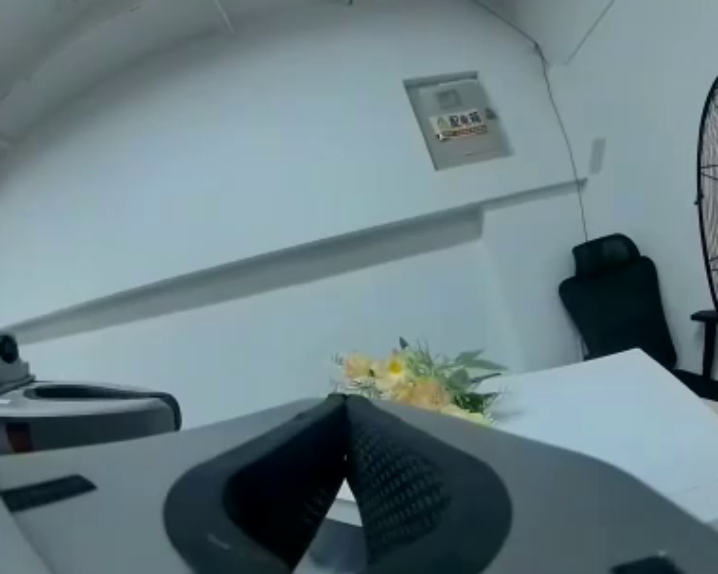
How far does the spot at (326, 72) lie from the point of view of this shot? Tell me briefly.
It's roughly 4.3 ft from the lens.
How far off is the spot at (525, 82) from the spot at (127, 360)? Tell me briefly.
Just about 9.3 ft.
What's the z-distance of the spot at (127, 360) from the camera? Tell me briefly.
The spot at (127, 360) sits about 4.4 ft away.
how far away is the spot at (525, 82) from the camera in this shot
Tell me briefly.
4.3 ft.
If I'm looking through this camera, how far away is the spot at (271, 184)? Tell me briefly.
4.2 ft, roughly.
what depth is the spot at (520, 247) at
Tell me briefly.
4.4 ft.
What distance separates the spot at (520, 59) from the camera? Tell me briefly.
About 4.3 ft.
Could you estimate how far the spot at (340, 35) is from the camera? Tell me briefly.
4.3 ft or so.
